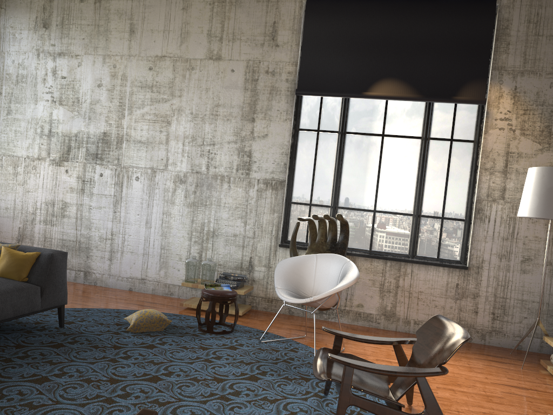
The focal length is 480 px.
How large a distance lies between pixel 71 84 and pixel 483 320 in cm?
686

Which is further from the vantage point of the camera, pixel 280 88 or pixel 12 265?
pixel 280 88

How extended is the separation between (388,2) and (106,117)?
4.37 meters

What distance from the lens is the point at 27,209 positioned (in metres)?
7.60

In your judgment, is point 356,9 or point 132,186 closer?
point 356,9

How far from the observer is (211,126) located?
6923 mm

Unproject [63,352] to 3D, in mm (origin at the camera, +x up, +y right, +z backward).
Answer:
(-1168, -1921, -4316)

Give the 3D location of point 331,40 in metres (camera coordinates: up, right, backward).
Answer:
(2.49, 0.75, -6.52)

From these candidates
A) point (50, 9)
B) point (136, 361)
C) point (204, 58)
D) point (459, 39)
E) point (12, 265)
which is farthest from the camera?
point (50, 9)

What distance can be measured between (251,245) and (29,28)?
4937mm

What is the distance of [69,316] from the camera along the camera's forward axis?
18.1ft

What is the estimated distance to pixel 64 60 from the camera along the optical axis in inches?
292

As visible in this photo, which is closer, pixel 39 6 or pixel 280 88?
pixel 280 88

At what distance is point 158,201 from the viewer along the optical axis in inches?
280

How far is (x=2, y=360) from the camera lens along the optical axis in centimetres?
400

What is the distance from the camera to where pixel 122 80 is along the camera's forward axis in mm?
7208

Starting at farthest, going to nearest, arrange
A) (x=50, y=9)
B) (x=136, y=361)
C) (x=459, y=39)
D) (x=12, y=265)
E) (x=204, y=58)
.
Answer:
(x=50, y=9) > (x=204, y=58) > (x=459, y=39) > (x=12, y=265) > (x=136, y=361)

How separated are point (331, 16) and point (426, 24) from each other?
1.25 m

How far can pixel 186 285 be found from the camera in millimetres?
6391

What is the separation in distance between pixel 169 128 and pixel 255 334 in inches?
132

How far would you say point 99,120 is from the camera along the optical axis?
288 inches

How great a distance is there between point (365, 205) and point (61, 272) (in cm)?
388

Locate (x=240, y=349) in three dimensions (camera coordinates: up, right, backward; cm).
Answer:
(-130, -37, -494)
